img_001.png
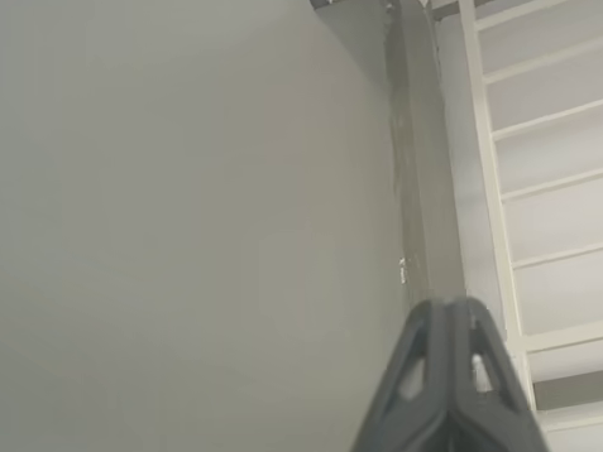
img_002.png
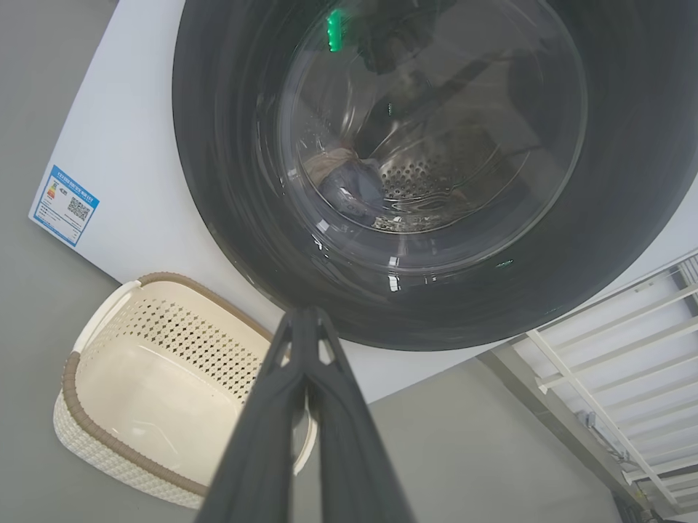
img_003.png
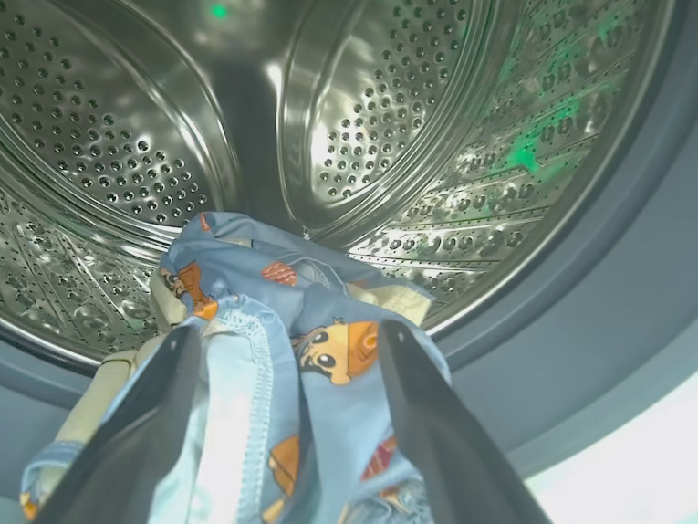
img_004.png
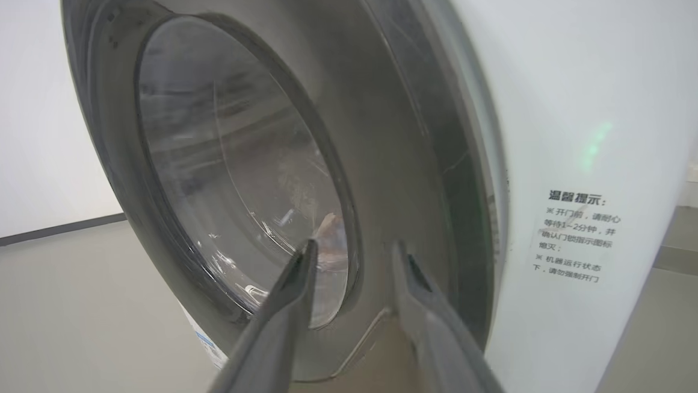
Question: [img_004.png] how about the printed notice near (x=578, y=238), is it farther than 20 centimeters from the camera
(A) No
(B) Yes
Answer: A

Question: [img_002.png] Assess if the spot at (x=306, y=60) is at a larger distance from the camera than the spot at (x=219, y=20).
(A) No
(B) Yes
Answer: B

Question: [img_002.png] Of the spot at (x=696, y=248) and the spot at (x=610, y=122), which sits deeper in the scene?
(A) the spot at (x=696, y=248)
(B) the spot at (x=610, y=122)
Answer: A

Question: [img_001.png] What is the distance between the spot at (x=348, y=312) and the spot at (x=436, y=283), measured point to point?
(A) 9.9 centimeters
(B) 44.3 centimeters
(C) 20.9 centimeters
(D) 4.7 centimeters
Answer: C

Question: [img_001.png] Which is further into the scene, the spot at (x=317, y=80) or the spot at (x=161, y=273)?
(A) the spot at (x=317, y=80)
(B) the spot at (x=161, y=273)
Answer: A

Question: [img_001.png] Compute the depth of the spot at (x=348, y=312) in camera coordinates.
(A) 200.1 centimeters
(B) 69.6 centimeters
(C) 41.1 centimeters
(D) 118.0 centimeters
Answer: D

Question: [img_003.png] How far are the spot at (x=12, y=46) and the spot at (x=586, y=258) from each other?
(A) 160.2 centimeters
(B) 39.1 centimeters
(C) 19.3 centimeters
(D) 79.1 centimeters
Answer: B

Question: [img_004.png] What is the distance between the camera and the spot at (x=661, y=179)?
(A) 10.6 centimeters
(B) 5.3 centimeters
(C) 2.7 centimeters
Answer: A

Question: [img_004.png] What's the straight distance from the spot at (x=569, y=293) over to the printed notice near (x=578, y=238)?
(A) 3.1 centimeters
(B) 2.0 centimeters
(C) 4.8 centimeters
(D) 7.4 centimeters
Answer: A

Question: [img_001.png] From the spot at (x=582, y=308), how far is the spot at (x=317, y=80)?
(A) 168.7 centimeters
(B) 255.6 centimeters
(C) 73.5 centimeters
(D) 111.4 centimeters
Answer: C

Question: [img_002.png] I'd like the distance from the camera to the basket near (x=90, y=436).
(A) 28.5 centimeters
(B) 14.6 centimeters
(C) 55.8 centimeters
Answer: A

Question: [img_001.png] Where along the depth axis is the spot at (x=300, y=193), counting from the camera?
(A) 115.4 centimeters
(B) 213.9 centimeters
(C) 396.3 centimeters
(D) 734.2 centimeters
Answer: A

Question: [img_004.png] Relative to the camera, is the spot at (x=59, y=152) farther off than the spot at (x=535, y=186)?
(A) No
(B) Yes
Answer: B

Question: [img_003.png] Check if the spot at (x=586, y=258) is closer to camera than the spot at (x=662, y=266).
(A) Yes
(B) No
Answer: B

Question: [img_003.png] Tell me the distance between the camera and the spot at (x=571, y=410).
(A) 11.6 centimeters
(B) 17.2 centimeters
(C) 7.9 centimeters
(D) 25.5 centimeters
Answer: B

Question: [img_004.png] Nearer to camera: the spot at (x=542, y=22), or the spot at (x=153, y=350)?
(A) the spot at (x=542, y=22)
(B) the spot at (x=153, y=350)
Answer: A

